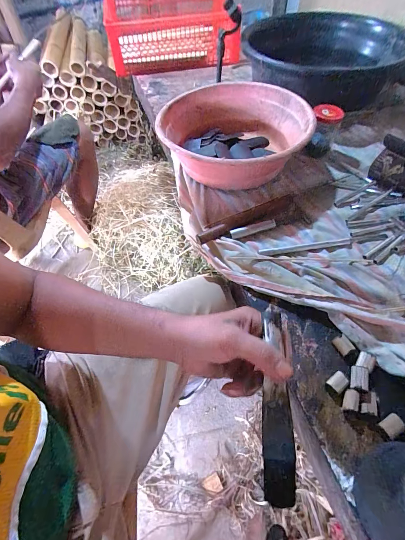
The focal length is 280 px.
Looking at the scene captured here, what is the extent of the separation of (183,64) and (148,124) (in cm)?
44.9

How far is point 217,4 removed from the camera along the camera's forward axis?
848 millimetres

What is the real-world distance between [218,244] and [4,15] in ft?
5.263

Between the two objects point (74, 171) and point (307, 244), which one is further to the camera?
point (74, 171)

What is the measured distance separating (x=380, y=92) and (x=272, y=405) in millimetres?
945

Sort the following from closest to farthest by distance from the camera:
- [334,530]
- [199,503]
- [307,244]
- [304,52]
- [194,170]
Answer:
[307,244], [194,170], [334,530], [199,503], [304,52]

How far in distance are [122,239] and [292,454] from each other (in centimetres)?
94.4

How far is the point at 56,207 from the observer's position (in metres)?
0.962

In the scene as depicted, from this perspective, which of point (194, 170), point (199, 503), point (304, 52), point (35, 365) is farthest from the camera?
point (304, 52)

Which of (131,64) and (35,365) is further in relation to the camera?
(131,64)

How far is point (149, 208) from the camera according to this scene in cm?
100.6

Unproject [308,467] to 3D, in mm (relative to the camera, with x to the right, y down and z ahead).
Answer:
(269, 501, 705)

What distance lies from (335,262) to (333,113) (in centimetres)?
34.1

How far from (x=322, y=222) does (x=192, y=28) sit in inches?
32.87

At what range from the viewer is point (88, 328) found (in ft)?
1.069

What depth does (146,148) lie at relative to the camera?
146.7 centimetres

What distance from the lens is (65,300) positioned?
0.330m

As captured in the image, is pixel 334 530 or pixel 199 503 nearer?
pixel 334 530

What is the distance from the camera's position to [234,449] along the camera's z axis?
783 mm

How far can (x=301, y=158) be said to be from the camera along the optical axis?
62.2 cm

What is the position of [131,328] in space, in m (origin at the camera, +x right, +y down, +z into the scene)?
(-0.079, 0.065, 0.310)

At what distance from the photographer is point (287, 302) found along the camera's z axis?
44.0 cm

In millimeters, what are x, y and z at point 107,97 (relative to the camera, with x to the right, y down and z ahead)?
(-434, -787, 1269)
